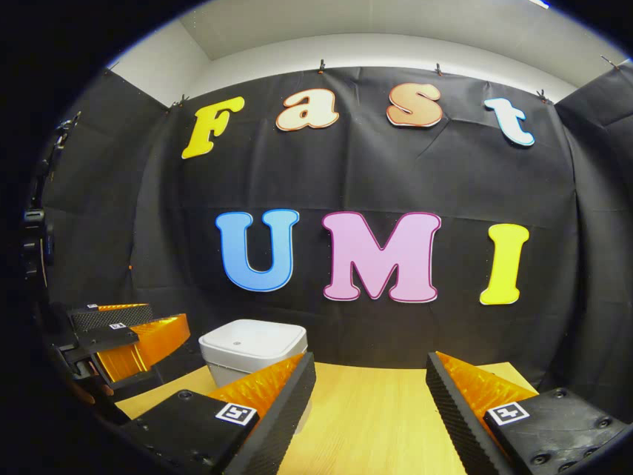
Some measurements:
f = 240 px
Q1. From where this photo was taken, how far away is the spot at pixel <246, 167>? (Unit: m)
A1. 0.808

Q2. From where this photo was taken, how far away is the spot at pixel <457, 199>? (Unit: m)
A2. 0.613

Q3. From where this photo was taken, how far away is the spot at pixel <519, 218>? (Unit: m)
A3. 0.551

Q4. From where this photo was taken, how far away is the spot at pixel <312, 321>? (Unit: m)
A4. 0.761

Q5. From where this photo was taken, how far away is the spot at pixel <492, 334>? (Unit: m)
A5. 0.572

Q6. From where this photo was taken, how far away is the spot at pixel <275, 130>? (Unit: m)
A6. 0.802

Q7. What is the distance between the spot at pixel <312, 321> and the spot at pixel <457, 199>, measured point to point? (Unit: m)
A7. 0.655

